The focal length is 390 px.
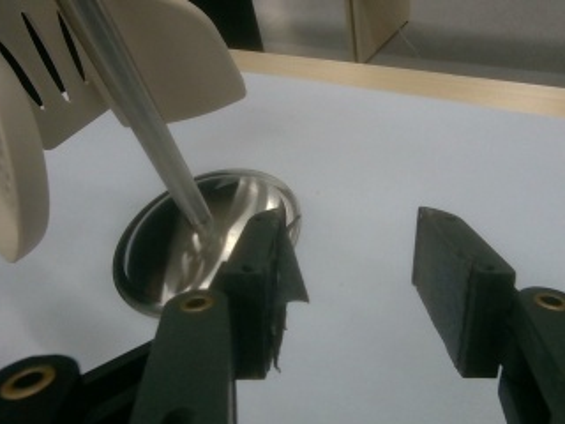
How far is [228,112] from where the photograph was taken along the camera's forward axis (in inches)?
17.09

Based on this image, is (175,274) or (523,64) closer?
(175,274)

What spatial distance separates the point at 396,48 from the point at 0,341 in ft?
6.50

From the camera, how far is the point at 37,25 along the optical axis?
8.69 inches

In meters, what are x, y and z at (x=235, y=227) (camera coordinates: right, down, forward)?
(-0.035, 0.012, 0.301)

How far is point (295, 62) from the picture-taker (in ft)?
1.75

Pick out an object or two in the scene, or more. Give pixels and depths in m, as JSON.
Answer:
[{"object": "pole", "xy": [133, 110], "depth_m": 0.226}]

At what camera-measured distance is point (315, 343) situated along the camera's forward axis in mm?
226

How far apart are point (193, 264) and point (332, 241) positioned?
0.10 m

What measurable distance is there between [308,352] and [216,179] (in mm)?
176

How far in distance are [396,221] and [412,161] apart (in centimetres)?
6.7

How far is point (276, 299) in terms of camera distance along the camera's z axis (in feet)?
0.27

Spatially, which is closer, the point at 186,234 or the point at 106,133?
the point at 186,234

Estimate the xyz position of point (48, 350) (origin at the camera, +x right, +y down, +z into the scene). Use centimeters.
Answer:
(-15.5, 9.2, 26.9)

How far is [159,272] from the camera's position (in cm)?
28.7

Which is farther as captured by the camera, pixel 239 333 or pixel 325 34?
pixel 325 34

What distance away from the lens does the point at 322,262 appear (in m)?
0.26

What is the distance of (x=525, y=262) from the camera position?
226mm
